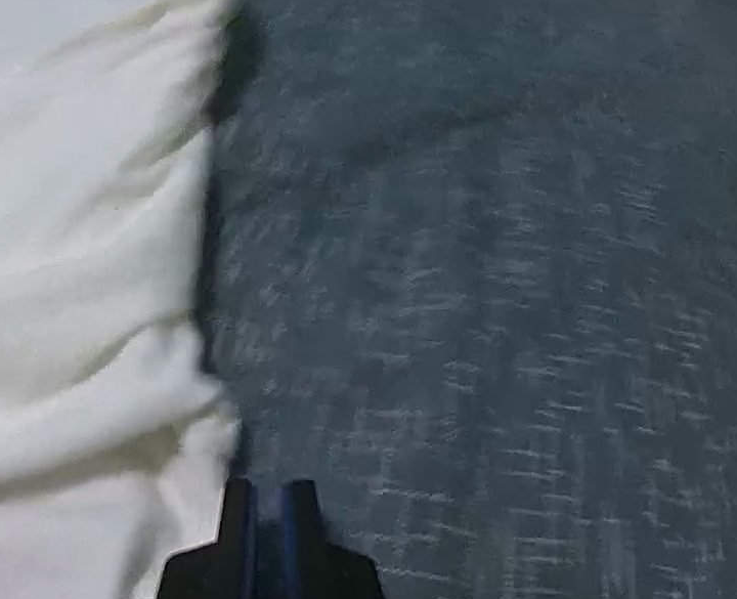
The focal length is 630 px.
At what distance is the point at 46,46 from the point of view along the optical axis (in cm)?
21.8

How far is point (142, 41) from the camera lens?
0.735 feet

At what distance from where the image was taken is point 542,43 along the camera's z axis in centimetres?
31.2

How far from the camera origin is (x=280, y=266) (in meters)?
0.180

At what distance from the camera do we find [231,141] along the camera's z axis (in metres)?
0.209

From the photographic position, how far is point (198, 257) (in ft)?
0.552

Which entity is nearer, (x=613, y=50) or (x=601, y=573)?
(x=601, y=573)

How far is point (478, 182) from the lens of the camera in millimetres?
221

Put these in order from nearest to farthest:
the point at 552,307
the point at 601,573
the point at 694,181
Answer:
1. the point at 601,573
2. the point at 552,307
3. the point at 694,181

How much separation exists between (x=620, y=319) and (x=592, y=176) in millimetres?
72

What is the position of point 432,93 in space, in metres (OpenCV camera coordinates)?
(0.028, -0.085, 0.253)

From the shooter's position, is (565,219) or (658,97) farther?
(658,97)

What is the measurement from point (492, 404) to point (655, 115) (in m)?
0.211

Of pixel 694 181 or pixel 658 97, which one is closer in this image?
pixel 694 181

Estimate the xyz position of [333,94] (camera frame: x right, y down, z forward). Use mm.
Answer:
(-12, -80, 238)

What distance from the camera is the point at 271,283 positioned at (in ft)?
0.578

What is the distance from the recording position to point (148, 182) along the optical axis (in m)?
0.172

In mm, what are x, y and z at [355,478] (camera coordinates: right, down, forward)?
(-2, 42, 146)

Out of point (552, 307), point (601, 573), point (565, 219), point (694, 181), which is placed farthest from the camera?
point (694, 181)

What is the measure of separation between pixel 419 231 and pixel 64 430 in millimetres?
122

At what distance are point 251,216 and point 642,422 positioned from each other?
13.3cm

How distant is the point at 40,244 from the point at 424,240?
0.114 metres

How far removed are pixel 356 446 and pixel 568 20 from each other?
31.1 centimetres
